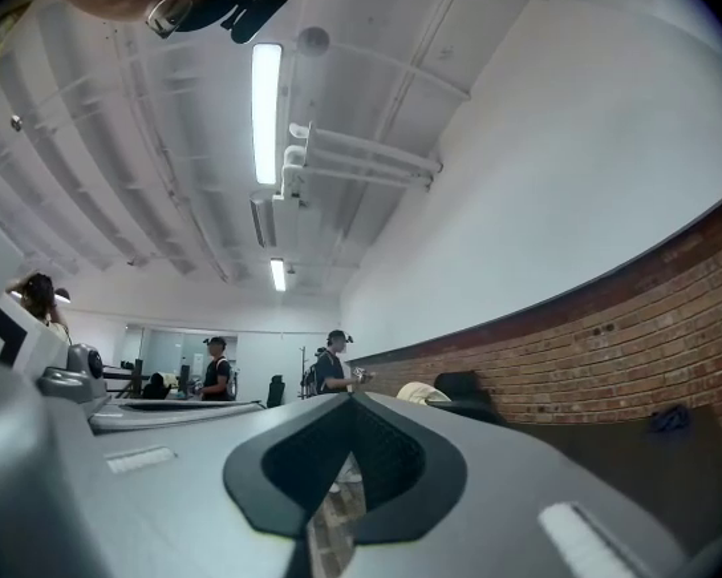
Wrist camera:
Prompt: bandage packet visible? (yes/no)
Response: No

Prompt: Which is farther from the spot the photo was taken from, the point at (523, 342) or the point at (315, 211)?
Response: The point at (315, 211)

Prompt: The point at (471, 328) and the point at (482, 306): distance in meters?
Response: 0.19 metres

